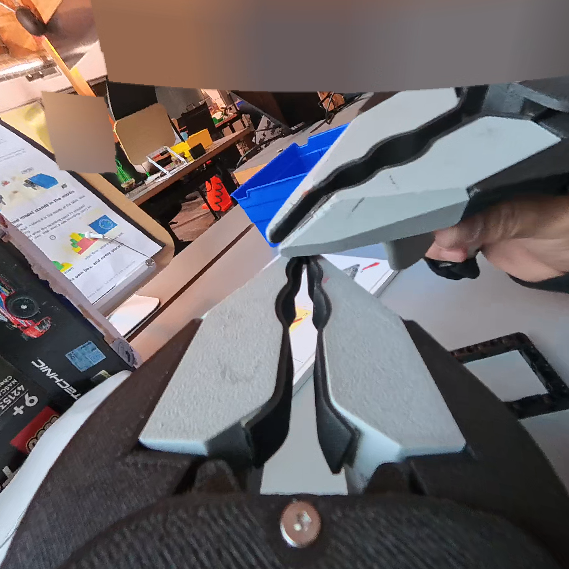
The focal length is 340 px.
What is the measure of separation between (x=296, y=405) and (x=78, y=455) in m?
0.21

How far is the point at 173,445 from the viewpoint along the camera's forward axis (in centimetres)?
6.5

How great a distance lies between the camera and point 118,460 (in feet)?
0.21

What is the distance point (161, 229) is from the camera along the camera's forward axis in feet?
1.84

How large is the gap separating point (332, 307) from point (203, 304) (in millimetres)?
412

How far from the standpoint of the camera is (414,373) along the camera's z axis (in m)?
0.08

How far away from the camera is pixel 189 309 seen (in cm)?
49.6

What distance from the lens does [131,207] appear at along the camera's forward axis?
554mm

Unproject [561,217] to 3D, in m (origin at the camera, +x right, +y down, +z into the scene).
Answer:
(0.124, -0.030, 0.144)

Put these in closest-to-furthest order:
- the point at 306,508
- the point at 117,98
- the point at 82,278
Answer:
the point at 306,508 < the point at 82,278 < the point at 117,98

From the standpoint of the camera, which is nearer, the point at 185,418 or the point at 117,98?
the point at 185,418

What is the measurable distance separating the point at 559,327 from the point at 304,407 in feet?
0.61

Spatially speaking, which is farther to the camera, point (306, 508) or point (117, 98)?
point (117, 98)

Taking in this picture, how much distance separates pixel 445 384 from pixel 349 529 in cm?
4.0

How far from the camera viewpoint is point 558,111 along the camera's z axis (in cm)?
11.9

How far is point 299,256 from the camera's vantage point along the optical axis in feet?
0.40

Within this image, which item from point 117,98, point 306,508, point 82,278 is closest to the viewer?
point 306,508

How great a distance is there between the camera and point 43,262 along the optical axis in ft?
1.07

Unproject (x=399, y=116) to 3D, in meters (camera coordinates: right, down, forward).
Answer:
(0.046, -0.067, 0.133)

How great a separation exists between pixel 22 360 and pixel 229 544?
1.206 ft

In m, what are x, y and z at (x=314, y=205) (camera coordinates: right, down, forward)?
(0.012, -0.029, 0.122)

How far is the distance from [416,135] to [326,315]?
3.22 inches
